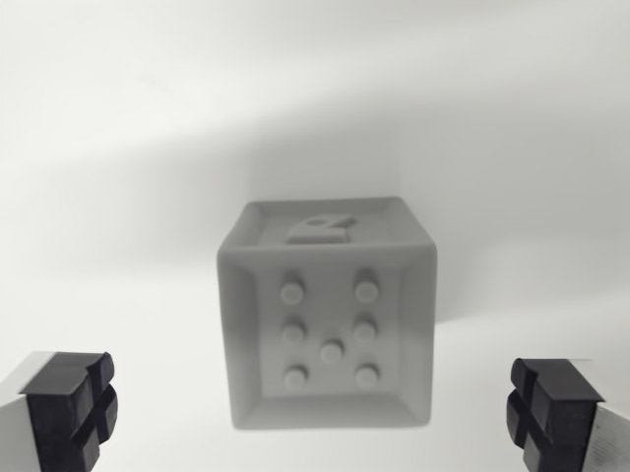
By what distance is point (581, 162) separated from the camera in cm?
16.7

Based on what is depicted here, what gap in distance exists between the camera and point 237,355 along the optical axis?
0.132 m

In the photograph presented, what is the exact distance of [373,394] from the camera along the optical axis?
14.0 cm

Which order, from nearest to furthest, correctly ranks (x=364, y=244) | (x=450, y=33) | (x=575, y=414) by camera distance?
(x=575, y=414) → (x=364, y=244) → (x=450, y=33)

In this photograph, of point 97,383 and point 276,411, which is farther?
point 276,411

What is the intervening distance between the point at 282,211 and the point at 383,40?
0.064 metres

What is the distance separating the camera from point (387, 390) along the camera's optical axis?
0.140 m

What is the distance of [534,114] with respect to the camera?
163 mm

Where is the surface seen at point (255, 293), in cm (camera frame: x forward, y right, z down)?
(12.9, -1.7, 1.5)

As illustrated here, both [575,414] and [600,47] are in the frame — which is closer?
[575,414]

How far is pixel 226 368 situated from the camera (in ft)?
0.434

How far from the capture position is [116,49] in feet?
0.520

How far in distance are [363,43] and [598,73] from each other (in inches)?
2.95

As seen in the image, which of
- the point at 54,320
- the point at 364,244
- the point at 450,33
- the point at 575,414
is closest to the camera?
the point at 575,414

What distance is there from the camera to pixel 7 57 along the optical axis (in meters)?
0.160

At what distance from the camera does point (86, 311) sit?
18.6cm

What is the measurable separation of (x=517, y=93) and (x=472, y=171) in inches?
1.09

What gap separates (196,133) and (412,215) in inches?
3.03

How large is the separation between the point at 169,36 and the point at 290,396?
0.116 m

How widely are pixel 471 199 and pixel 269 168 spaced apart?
0.229ft

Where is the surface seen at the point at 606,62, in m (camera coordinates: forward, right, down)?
(0.158, 0.089, -0.055)

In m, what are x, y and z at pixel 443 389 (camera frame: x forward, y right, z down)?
(0.194, 0.047, 0.059)

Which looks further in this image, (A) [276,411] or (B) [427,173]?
(B) [427,173]
